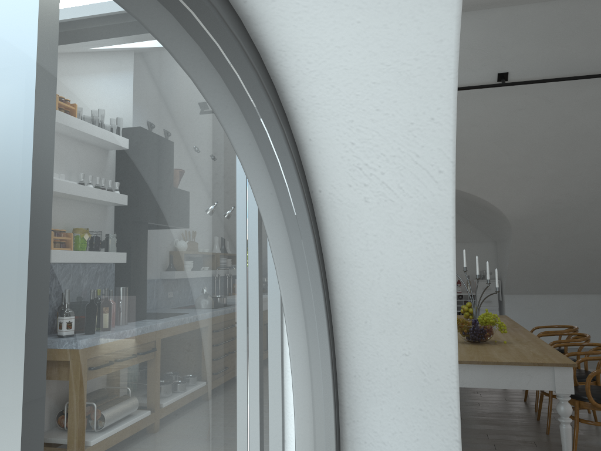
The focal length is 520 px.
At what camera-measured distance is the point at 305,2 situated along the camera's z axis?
0.60m

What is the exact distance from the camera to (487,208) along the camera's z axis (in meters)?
8.07

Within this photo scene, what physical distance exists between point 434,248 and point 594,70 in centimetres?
598

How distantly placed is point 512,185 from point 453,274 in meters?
6.86

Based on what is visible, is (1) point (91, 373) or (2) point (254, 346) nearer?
(2) point (254, 346)

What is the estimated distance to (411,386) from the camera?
3.66 ft

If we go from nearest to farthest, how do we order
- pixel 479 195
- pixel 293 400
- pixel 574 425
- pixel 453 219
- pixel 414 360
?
pixel 453 219
pixel 414 360
pixel 574 425
pixel 479 195
pixel 293 400

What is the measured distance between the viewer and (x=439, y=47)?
663 mm

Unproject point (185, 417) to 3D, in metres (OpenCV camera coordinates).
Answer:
(-6.51, 11.79, 29.51)

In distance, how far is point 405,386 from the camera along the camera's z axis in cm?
112

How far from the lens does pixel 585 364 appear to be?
4.77 m

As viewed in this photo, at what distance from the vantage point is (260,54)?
2.31 ft

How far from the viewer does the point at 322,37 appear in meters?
0.66

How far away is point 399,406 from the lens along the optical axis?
1.13 meters

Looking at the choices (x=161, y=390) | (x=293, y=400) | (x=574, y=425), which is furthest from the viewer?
(x=161, y=390)

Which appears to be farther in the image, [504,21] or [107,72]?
[107,72]

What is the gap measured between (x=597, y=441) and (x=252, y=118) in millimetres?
12100

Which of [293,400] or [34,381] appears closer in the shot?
[293,400]

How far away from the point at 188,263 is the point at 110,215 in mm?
6035

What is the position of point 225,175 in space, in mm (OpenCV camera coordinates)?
(-4522, -2089, 31436)

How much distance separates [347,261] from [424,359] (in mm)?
273

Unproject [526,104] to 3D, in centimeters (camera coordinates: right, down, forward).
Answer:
(274, -128, 631)

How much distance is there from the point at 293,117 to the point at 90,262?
1380 inches
